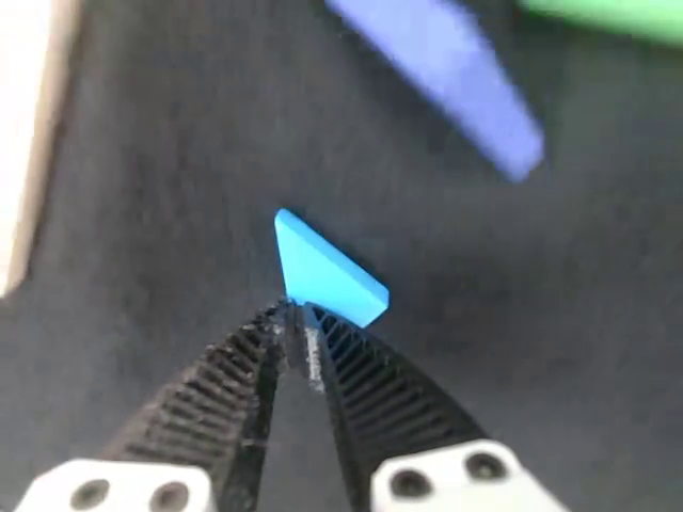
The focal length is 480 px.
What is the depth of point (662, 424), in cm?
14.2
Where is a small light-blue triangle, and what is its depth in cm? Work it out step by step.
Location: (326, 272)
Edge pixels: (276, 244), (373, 321)
Span in the image = sqrt((373 - 276)^2 + (321 - 244)^2) = 124 px
Physical span: about 3.2 cm
Distance = focal length * physical span / span in the image = 480 * 3.2 / 124 = 12.4 cm
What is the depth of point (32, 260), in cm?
12.8
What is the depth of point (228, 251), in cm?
12.2
